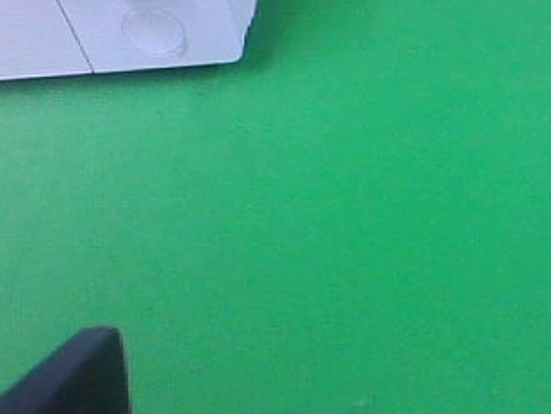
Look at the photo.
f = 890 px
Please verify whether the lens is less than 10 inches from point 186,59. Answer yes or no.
No

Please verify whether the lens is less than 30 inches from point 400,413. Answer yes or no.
Yes

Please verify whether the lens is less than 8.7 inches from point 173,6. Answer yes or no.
No

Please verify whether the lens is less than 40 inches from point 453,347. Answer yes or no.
Yes

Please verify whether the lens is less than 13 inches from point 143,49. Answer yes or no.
No

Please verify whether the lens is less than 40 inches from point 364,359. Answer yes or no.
Yes

